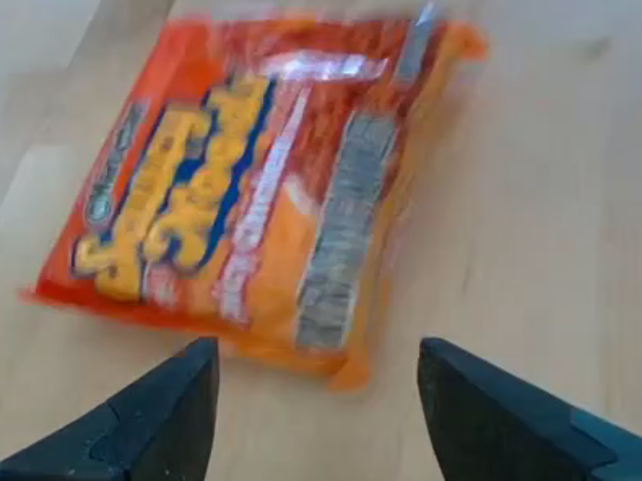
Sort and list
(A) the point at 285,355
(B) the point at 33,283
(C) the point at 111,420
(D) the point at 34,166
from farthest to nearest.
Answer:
(D) the point at 34,166
(B) the point at 33,283
(A) the point at 285,355
(C) the point at 111,420

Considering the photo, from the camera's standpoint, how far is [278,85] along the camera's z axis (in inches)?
7.18

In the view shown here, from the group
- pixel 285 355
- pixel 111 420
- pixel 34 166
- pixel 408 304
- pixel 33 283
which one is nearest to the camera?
pixel 111 420

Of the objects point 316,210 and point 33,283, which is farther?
point 33,283

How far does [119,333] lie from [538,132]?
16.6cm

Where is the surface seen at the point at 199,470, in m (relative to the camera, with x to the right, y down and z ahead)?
(-0.021, 0.039, 0.086)

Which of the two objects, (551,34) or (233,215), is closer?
(233,215)

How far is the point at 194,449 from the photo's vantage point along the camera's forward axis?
81 millimetres

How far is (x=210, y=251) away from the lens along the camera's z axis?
0.156 metres

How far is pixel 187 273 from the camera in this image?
15.3cm

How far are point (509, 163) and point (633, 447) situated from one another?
0.450ft

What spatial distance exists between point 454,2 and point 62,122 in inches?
7.25

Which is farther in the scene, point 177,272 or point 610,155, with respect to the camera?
point 610,155

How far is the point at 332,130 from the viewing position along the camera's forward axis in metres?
0.170

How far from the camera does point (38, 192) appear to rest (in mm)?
225

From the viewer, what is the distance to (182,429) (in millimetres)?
75

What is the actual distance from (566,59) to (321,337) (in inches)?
5.62

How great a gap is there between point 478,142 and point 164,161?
111 mm

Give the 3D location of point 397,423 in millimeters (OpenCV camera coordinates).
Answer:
(22, 54, 156)

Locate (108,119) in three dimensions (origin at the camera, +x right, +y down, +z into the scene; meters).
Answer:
(-0.099, -0.056, 0.238)

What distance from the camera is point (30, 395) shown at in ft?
0.590

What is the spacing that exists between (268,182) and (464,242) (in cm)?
6.7

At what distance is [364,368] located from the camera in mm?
160
